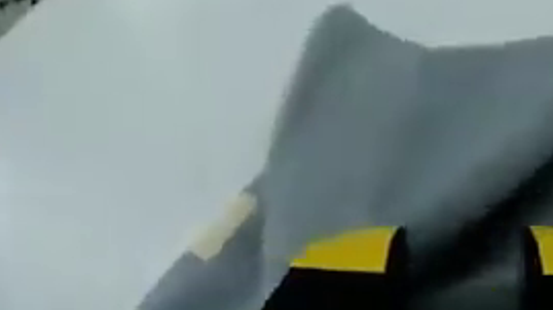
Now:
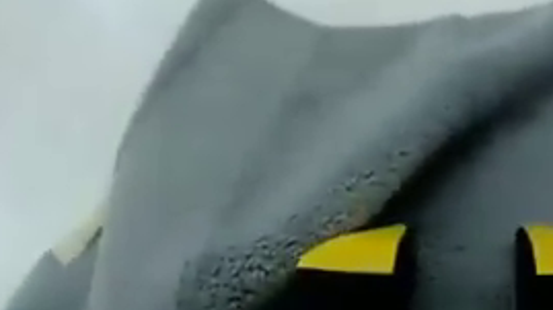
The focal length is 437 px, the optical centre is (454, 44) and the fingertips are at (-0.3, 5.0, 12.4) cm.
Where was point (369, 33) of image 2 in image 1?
[465, 54]
